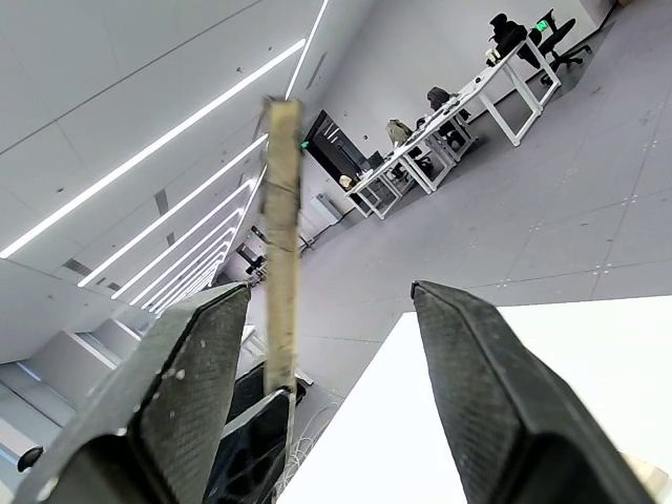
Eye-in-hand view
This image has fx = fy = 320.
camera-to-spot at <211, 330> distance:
75 mm.
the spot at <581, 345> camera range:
406 mm.
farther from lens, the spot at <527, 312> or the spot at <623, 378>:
The spot at <527, 312>.
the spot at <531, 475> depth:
51 mm.
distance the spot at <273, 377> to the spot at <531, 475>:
87 mm.
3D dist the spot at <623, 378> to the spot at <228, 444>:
421 mm.
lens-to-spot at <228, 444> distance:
118 mm.
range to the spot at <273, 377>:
119 mm.
